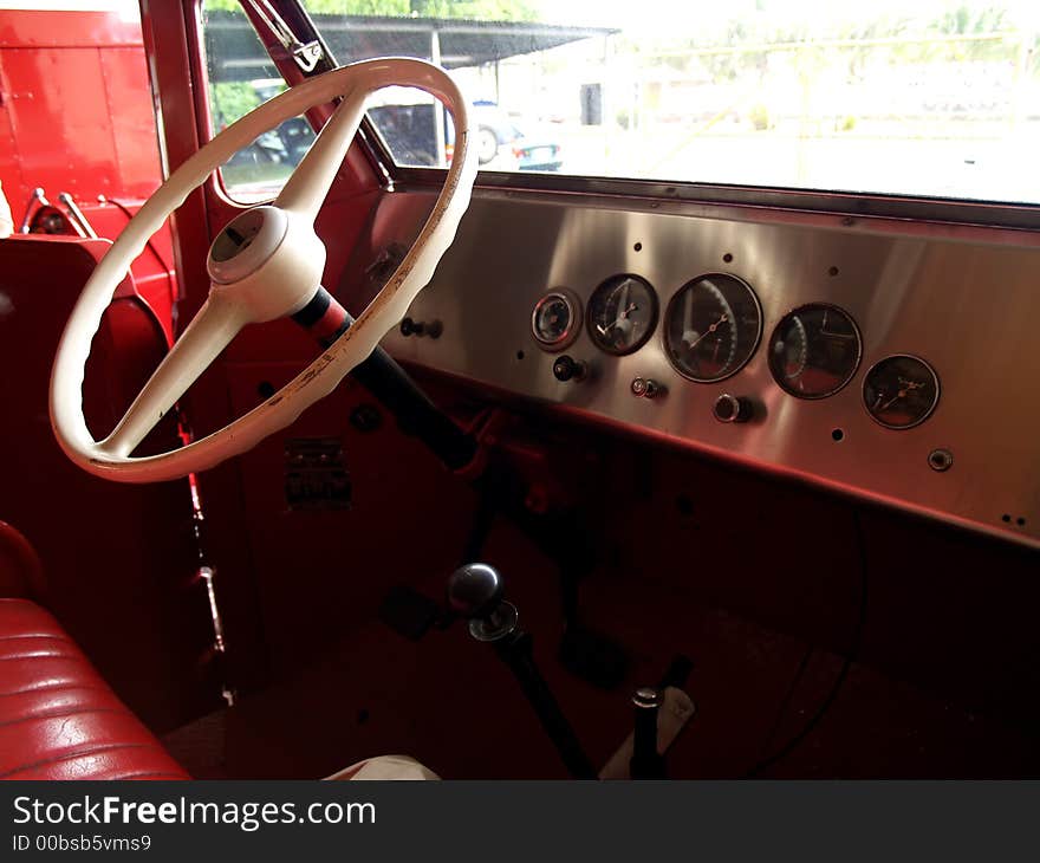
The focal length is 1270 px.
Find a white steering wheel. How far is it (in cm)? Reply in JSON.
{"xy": [257, 278], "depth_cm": 105.5}
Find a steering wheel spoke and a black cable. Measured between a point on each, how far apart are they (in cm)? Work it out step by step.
Steering wheel spoke: pixel (177, 371), depth ≈ 112.0 cm
Black cable: pixel (839, 676), depth ≈ 150.8 cm
Difference in the image plane ≈ 76.2 cm
Depth difference = 150.8 - 112.0 = 38.8 cm
Straight-line distance = √(difference in the image plane² + depth difference²) = √(76.2² + 38.8²) = 85.5 cm
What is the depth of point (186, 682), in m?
1.705
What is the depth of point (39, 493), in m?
1.498
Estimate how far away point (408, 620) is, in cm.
146.3
